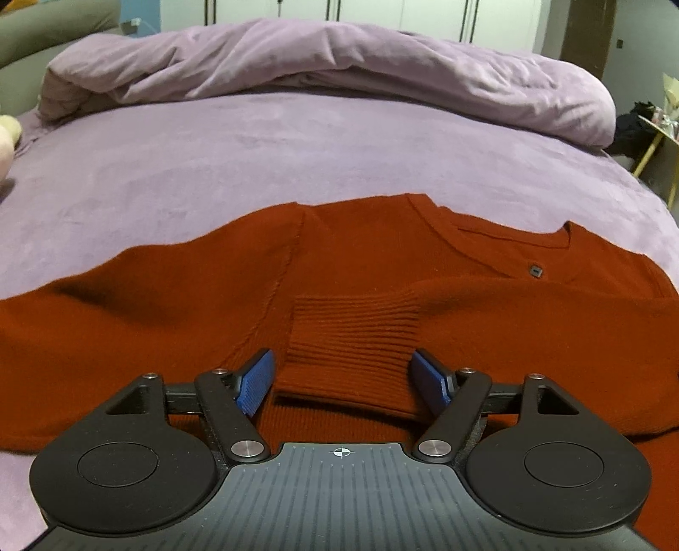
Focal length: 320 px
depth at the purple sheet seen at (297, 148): 350 mm
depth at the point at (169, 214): 246 mm
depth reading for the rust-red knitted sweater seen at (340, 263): 204 mm
